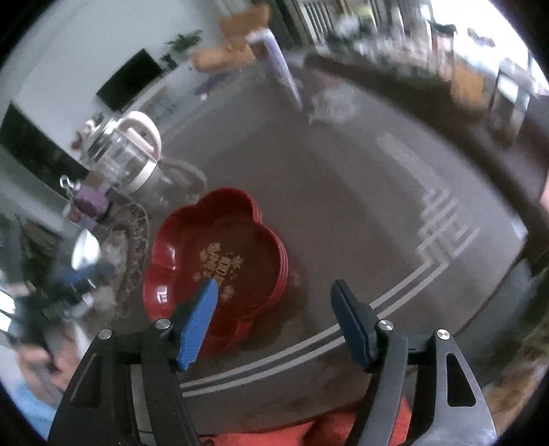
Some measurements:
Q: Can you tell me whether the spot at (105, 220) or the spot at (307, 369) is closer to the camera?
A. the spot at (105, 220)
B. the spot at (307, 369)
A: B.
Q: The spot at (191, 200): less than 170 millimetres from camera?
A. Yes
B. No
A: B.
Q: distance from camera to the spot at (101, 281)?
A. 50 millimetres
B. 110 millimetres
C. 74 millimetres
D. 162 millimetres
A: D.
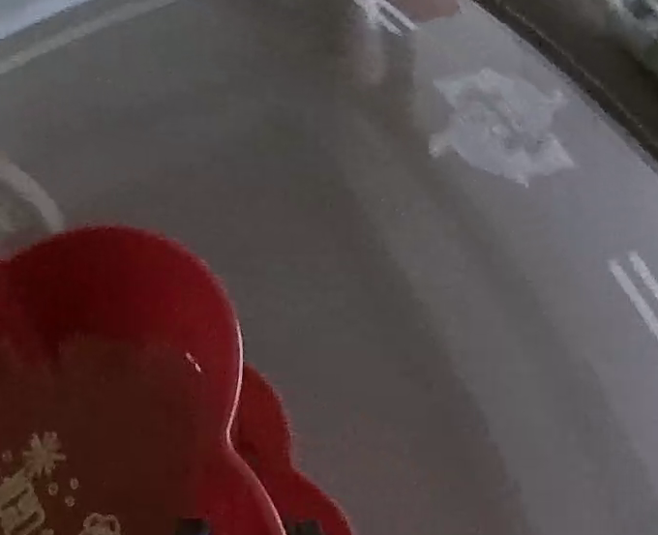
Q: Can you tell me whether the spot at (406, 219) or the spot at (419, 424) is closer to the camera?
A. the spot at (406, 219)
B. the spot at (419, 424)
A: B.
Q: The spot at (463, 528): less than 100 millimetres from camera?
A. Yes
B. No
A: B.
Q: distance from camera to the spot at (362, 208)?
A. 315 millimetres
B. 619 millimetres
A: A.
